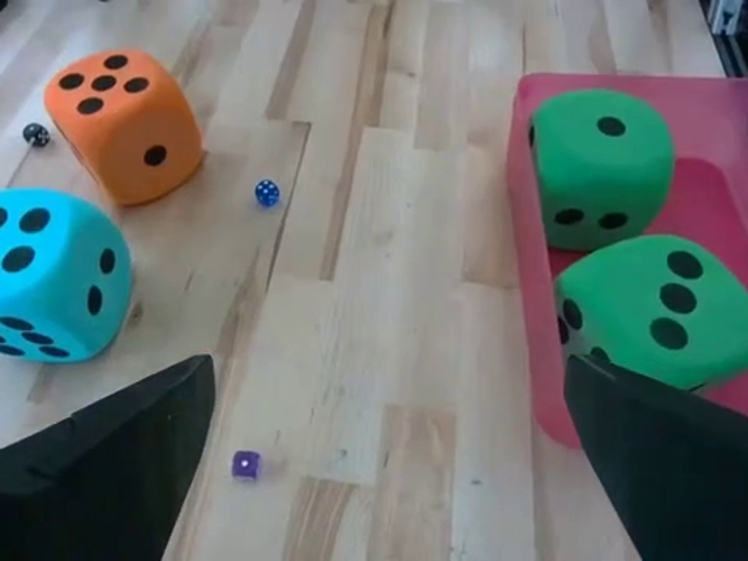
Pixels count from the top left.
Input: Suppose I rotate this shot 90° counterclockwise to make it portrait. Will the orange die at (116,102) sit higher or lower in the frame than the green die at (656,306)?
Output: lower
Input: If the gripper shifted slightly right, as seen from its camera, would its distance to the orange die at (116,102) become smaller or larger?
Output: larger
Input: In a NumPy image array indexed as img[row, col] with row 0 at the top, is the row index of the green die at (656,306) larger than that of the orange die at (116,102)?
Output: yes
